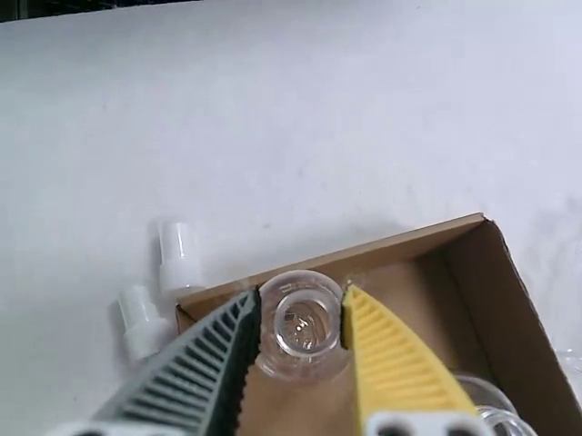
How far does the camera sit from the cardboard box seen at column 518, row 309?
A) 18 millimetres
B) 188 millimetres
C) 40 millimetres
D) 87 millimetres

B) 188 millimetres

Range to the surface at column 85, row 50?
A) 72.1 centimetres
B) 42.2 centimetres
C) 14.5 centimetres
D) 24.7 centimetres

D) 24.7 centimetres

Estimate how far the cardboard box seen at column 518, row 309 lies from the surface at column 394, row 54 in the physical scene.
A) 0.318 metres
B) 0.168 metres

B) 0.168 metres

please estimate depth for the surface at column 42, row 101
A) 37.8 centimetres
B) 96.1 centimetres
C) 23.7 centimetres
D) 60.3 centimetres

C) 23.7 centimetres

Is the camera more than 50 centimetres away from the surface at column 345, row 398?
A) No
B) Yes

A) No

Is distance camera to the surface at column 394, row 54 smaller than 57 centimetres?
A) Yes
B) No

A) Yes

